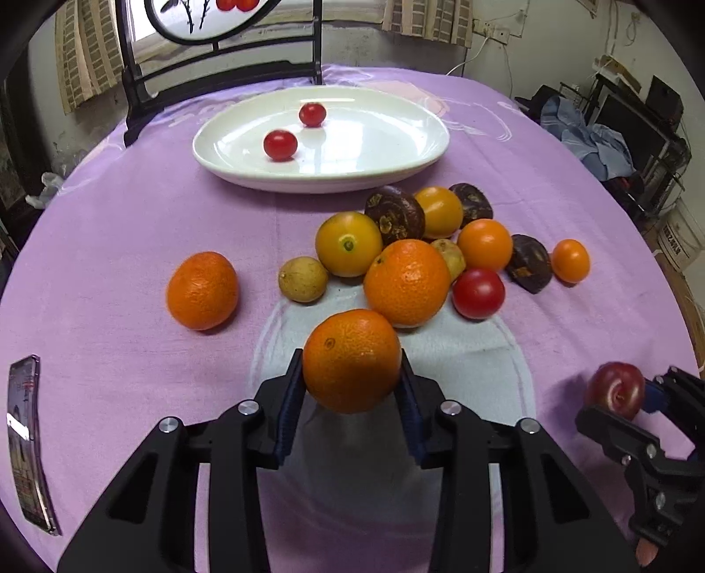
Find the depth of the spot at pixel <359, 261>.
Roughly 137 mm.
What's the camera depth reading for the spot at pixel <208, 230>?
Roughly 181 mm.
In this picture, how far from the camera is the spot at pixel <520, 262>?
Roughly 155 mm.
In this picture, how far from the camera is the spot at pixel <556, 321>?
Roughly 151 mm.
